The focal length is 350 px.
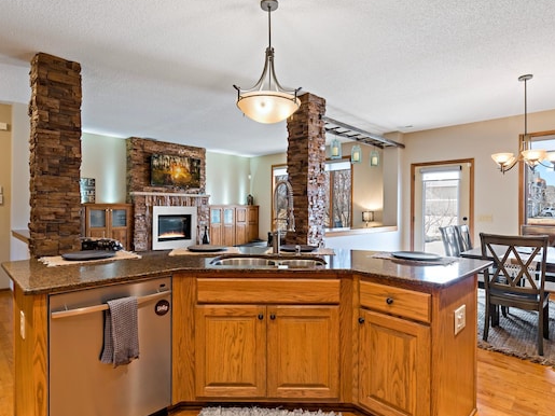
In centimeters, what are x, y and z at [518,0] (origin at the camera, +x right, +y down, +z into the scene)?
(156, -134, 232)

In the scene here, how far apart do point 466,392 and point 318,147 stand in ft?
9.49

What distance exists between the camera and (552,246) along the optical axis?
4342mm

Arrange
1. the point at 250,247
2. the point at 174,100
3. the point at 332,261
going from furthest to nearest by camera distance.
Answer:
the point at 174,100 → the point at 250,247 → the point at 332,261

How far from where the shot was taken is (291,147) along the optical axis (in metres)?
4.19

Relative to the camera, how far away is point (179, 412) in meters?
2.06

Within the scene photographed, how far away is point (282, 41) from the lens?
286 cm

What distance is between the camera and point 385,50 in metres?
3.02

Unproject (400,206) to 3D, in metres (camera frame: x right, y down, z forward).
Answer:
(2.24, -0.03, 6.41)

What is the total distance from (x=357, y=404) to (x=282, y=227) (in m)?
2.88

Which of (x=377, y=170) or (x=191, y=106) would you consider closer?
(x=191, y=106)

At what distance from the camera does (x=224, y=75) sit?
3619 mm

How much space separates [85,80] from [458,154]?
5476mm

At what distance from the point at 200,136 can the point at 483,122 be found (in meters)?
4.88

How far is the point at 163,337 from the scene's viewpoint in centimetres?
195

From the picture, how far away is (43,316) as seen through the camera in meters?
1.52

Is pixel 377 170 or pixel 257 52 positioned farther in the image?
pixel 377 170

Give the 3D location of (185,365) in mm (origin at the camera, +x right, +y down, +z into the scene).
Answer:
(-545, 939, 2026)

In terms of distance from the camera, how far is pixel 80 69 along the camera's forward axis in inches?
124

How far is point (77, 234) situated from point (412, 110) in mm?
4399

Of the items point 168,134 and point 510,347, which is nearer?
point 510,347

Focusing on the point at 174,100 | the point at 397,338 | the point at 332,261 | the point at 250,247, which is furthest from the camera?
the point at 174,100

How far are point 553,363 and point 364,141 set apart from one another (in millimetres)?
4254
